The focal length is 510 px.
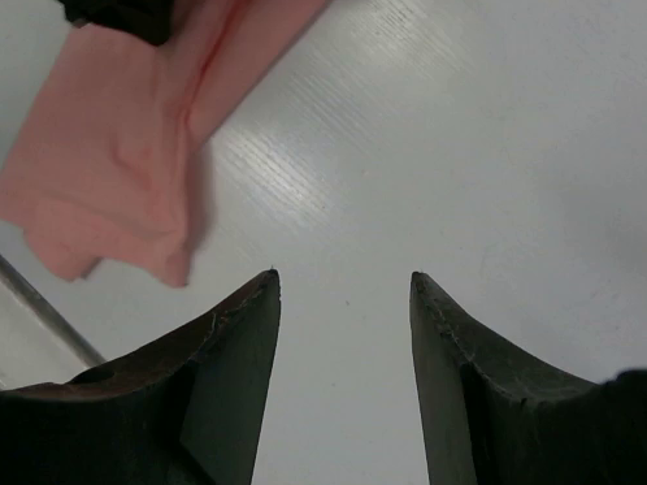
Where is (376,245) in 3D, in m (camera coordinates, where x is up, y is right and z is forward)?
(-0.002, 0.039, 0.378)

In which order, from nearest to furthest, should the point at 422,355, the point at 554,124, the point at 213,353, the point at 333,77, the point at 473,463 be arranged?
the point at 473,463 < the point at 213,353 < the point at 422,355 < the point at 554,124 < the point at 333,77

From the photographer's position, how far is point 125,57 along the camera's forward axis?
1.303 ft

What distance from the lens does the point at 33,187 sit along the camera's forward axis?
43.2cm

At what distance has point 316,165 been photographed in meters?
0.380

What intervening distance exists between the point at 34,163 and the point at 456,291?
0.354 meters

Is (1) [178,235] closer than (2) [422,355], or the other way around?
(2) [422,355]

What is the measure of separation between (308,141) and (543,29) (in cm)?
17.8

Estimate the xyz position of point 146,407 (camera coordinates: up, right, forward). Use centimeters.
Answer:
(-2.0, -2.1, 6.3)

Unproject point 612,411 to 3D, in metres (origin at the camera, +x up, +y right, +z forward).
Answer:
(-0.012, 0.020, 0.035)

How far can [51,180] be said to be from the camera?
16.85 inches

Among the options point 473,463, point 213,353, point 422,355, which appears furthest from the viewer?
point 422,355

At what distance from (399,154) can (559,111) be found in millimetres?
111

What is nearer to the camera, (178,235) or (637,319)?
(637,319)

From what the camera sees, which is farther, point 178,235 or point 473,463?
point 178,235

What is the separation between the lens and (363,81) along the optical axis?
35.8 cm

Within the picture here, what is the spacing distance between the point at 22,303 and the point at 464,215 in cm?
39.5

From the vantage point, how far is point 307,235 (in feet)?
1.288

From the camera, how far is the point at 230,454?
0.100m

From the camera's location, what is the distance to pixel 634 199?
32.2cm

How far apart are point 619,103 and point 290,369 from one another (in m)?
0.309

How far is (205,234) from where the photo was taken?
1.368 feet
